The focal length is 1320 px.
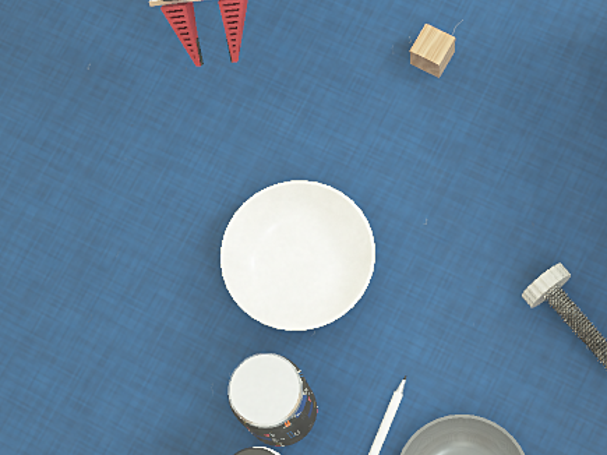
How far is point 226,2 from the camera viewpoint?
4.069 feet

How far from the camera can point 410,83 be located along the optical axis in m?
1.35

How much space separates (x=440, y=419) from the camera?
1.22 m

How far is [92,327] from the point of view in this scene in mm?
1309

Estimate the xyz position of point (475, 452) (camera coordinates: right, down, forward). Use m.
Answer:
(0.160, 0.211, 1.232)

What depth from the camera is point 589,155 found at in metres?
1.31

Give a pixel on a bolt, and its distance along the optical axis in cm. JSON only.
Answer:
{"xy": [572, 314], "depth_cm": 123.2}

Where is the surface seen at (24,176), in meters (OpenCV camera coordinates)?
(-0.288, -0.053, 1.362)

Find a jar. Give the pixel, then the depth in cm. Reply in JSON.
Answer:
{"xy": [272, 399], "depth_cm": 114.4}

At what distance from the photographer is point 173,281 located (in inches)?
51.72

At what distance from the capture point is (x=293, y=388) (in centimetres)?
114.5

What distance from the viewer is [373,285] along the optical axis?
1292 mm
